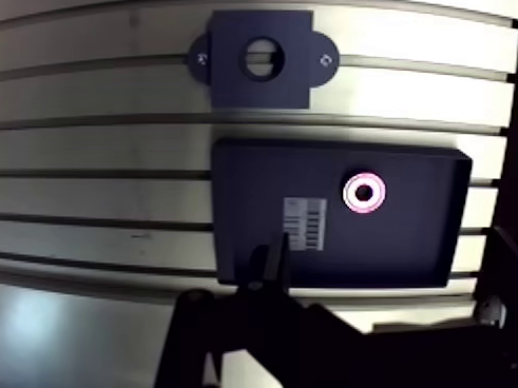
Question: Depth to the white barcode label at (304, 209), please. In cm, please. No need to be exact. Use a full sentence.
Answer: The estimated depth of the white barcode label at (304, 209) from the camera is 35 centimetres.

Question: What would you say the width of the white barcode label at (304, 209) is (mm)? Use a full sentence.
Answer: For the white barcode label at (304, 209), the width is 36 millimetres.

